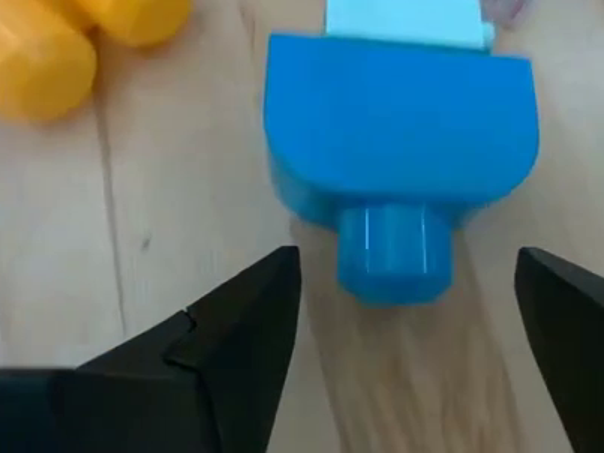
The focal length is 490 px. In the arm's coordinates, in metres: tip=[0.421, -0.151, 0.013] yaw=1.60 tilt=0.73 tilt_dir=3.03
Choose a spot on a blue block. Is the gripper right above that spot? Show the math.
Blue block: pixel (397, 138)
Spot straight below the gripper: (415, 272)
Gap right in the image ≈ -0.006 m
Gap up in the image ≈ 0.026 m
Image right, in the arm's axes = (cos(yaw), sin(yaw)) = (cos(1.60), sin(1.60)) = (-0.029, 1.000)
Image up, in the arm's axes = (-sin(yaw), cos(yaw)) = (-1.000, -0.029)
Move = gap right × image right + gap up × image up = -0.006 × (-0.029, 1.000) + 0.026 × (-1.000, -0.029) = (-0.026, -0.007) m
Target = tip + move = (0.421, -0.151) + (-0.026, -0.007) = (0.395, -0.158) m
Length of the move = √((-0.026)² + (-0.007)²) = 0.027 m
Lined up (within 0.02 m)? 0.027 ≥ 0.02, so no
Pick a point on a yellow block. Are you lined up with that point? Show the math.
Yellow block: pixel (30, 3)
Spot straight below the gripper: (415, 272)
Gap right in the image ≈ -0.089 m
Gap up in the image ≈ 0.056 m
Image right, in the arm's axes = (cos(yaw), sin(yaw)) = (cos(1.60), sin(1.60)) = (-0.029, 1.000)
Image up, in the arm's axes = (-sin(yaw), cos(yaw)) = (-1.000, -0.029)
Move = gap right × image right + gap up × image up = -0.089 × (-0.029, 1.000) + 0.056 × (-1.000, -0.029) = (-0.053, -0.091) m
Target = tip + move = (0.421, -0.151) + (-0.053, -0.091) = (0.368, -0.242) m
Length of the move = √((-0.053)² + (-0.091)²) = 0.105 m
Lined up (within 0.02 m)? 0.105 ≥ 0.02, so no
